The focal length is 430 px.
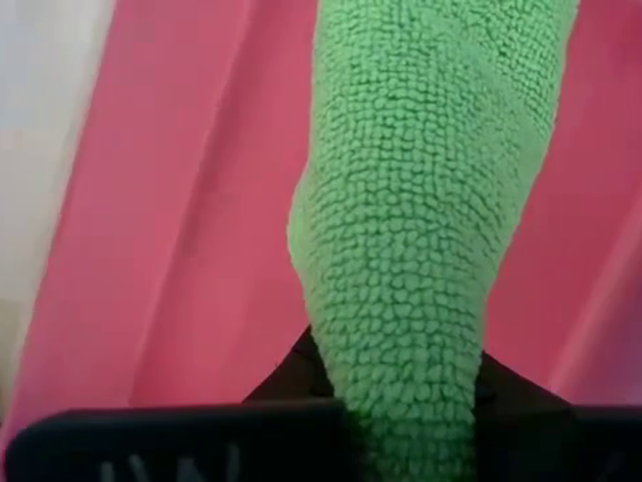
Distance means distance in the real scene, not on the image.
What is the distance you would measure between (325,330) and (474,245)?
0.096 feet

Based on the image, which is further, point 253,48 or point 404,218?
point 253,48

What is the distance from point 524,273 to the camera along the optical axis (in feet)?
0.540

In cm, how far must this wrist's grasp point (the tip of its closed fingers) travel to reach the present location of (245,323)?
7.7

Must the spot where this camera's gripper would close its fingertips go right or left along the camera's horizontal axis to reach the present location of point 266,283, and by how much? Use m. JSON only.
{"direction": "left", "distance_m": 0.033}

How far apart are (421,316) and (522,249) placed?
11.7cm

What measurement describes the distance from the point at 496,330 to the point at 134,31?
0.181 meters

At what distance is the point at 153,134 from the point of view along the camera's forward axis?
168 millimetres

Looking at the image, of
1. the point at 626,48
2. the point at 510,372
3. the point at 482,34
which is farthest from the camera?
the point at 626,48

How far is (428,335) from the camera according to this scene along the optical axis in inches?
2.49

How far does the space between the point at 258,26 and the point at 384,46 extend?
3.80 inches

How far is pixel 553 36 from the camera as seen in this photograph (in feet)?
0.310

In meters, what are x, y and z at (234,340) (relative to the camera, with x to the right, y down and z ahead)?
(-0.035, 0.040, 0.174)

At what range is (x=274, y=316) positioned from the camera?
171 millimetres

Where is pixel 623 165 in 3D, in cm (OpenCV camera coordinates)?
(10.9, -2.7, 15.3)

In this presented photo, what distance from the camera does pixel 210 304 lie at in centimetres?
17.3

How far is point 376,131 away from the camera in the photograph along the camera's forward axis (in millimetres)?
75

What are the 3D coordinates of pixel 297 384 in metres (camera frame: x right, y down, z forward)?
(-0.003, 0.021, 0.063)

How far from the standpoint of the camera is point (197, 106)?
0.547 ft

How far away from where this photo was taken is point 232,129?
0.166m

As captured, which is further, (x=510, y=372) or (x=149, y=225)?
(x=149, y=225)

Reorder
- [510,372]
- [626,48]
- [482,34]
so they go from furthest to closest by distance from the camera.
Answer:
[626,48]
[482,34]
[510,372]

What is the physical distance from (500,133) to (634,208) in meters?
0.108

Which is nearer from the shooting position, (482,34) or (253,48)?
(482,34)

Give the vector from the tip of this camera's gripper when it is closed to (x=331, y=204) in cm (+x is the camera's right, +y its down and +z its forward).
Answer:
(-1.1, -2.7, -3.5)

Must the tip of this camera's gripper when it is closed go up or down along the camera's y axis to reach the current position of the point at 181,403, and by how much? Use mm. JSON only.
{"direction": "down", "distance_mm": 47}

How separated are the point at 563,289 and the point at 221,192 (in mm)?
137
